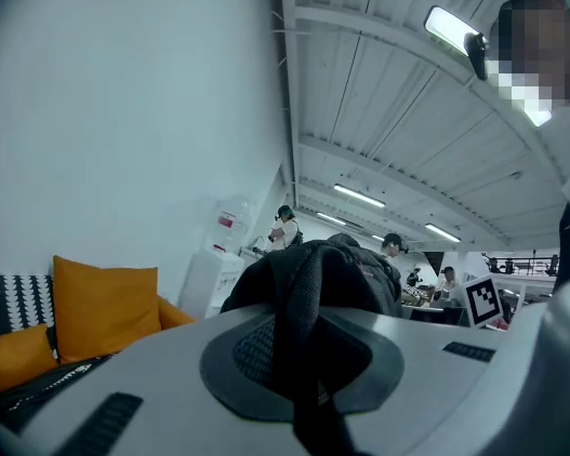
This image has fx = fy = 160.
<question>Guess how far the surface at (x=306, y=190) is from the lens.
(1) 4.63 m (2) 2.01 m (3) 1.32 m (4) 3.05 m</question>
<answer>1</answer>
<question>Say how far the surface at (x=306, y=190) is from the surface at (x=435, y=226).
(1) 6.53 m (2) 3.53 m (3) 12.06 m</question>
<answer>2</answer>
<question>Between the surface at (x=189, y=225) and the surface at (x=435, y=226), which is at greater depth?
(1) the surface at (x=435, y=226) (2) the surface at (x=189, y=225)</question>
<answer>1</answer>
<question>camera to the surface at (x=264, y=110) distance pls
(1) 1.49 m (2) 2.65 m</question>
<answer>1</answer>
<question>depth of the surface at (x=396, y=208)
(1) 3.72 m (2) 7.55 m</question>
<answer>1</answer>
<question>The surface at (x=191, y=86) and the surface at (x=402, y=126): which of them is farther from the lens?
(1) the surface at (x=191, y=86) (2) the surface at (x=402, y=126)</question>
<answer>2</answer>
